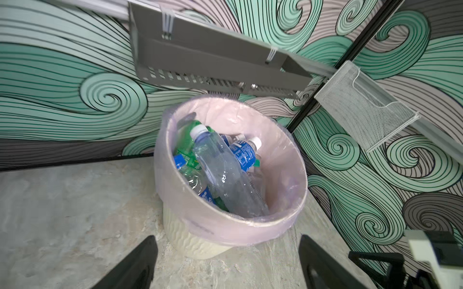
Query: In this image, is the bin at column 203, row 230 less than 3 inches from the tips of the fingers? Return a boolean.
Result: false
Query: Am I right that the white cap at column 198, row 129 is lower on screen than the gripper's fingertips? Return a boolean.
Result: False.
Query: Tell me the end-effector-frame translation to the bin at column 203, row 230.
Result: It's 3.3 centimetres left, 11.4 centimetres down and 9.8 centimetres forward.
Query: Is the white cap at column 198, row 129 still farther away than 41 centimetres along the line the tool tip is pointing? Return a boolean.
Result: false
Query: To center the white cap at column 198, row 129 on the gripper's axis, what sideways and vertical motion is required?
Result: It's 5.6 centimetres left and 2.8 centimetres down.
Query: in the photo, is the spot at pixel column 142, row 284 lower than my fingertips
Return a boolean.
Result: True.
